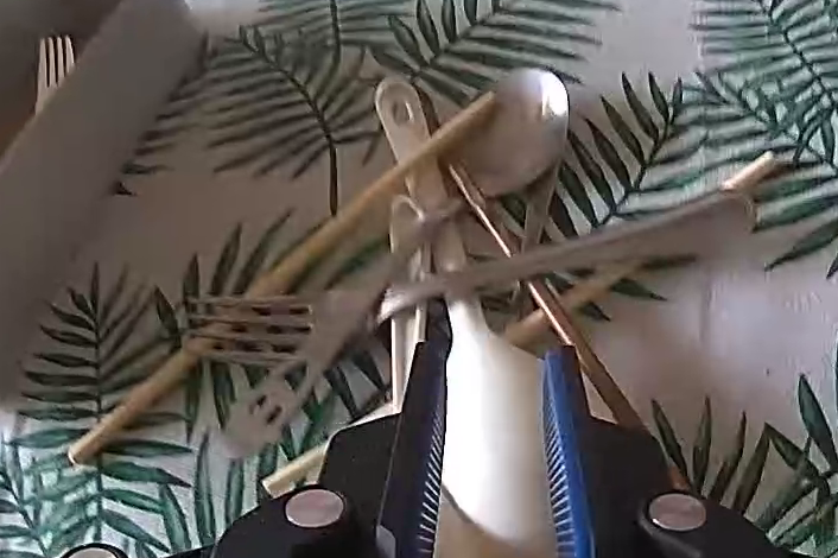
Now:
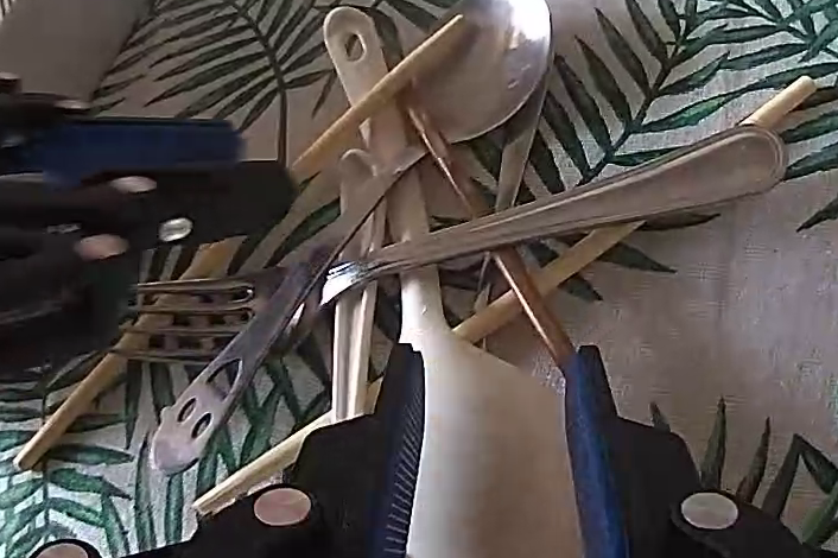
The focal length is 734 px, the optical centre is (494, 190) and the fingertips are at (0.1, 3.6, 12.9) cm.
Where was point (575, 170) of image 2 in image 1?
[586, 221]
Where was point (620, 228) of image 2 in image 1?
[624, 266]
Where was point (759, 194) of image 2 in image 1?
[733, 242]
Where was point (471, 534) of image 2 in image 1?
[519, 493]
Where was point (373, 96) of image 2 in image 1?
[418, 156]
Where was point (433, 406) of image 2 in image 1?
[475, 402]
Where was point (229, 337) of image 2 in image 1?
[291, 345]
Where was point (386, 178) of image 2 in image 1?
[431, 221]
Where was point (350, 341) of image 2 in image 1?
[405, 349]
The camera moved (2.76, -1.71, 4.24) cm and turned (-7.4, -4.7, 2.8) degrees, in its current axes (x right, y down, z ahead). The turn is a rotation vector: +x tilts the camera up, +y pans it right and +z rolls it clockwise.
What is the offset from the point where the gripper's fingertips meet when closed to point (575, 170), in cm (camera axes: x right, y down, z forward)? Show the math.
Same point in image 1: (586, 221)
Lens distortion: small
Without the rotation = (586, 221) rotated by (7.4, 4.7, -2.8) degrees = (647, 120)
Parallax in x = 647 - 575 = 72 px
Pixels from centre = 647 - 494 = 153 px
Depth = (focal length * move right - pixels from centre * move ahead) / parallax = (734 * 2.76 - 153 * 4.24) / 72 = (2025.84 - 648.72) / 72 = 1377.12 / 72 = 19.1 cm
Right of the camera = (x - centre x) * depth / focal length = (575 - 494) * 19.1 / 734 = 2.1 cm
Down from the camera = (y - centre y) * depth / focal length = (170 - 190) * 19.1 / 734 = -0.5 cm
Offset = (right, down, depth) - fingertips = (2.1, -0.5, 19.1) - (0.1, 3.6, 12.9) = (2.0, -4.1, 6.2) cm
Between the fingers? no
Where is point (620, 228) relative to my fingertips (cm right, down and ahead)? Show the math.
Same point in image 1: (624, 266)
Lens distortion: small
Without the rotation = (624, 266) rotated by (7.4, 4.7, -2.8) degrees = (688, 163)
Parallax in x = 688 - 620 = 68 px
Pixels from centre = 688 - 494 = 194 px
Depth = (focal length * move right - pixels from centre * move ahead) / parallax = (734 * 2.76 - 194 * 4.24) / 68 = (2025.84 - 822.56) / 68 = 1203.28 / 68 = 17.7 cm
Right of the camera = (x - centre x) * depth / focal length = (620 - 494) * 17.7 / 734 = 3.0 cm
Down from the camera = (y - centre y) * depth / focal length = (228 - 190) * 17.7 / 734 = 0.9 cm
Offset = (right, down, depth) - fingertips = (3.0, 0.9, 17.7) - (0.1, 3.6, 12.9) = (2.9, -2.7, 4.8) cm
Between the fingers? no
